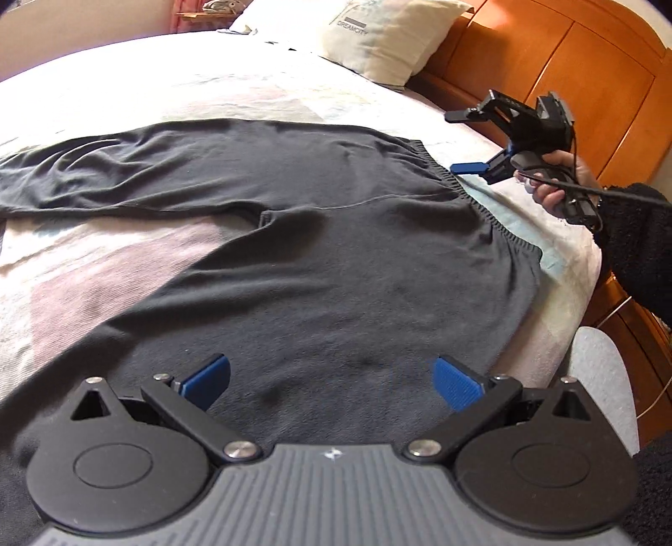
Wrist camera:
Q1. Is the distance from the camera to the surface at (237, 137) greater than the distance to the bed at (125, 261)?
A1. Yes

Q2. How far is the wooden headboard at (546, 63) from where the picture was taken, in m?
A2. 0.494 metres

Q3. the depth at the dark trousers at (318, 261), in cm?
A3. 24.6 centimetres

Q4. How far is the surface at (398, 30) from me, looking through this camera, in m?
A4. 0.596 metres

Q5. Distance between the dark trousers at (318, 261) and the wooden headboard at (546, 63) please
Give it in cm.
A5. 80.3 centimetres

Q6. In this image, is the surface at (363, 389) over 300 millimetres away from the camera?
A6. No

